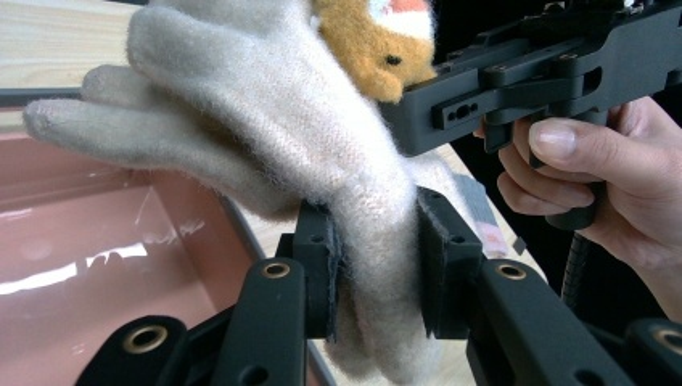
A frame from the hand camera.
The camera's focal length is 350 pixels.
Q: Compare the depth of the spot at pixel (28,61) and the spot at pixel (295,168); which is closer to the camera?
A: The spot at pixel (295,168)
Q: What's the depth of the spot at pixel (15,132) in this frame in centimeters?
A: About 22.1 centimetres
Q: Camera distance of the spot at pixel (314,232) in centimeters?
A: About 8.0 centimetres
